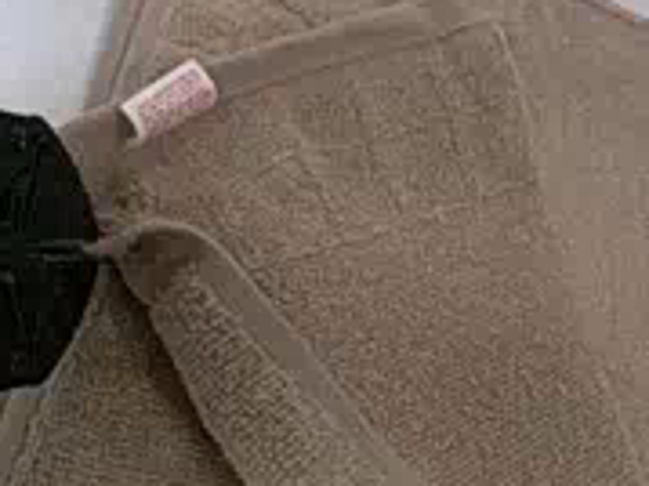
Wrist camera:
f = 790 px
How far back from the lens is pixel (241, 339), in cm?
approximately 22 cm
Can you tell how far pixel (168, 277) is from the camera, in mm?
approximately 224 mm
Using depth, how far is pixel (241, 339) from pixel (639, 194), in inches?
approximately 8 in
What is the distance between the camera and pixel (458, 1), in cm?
approximately 33 cm
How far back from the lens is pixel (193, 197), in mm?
approximately 243 mm
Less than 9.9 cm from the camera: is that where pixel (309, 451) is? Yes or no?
no
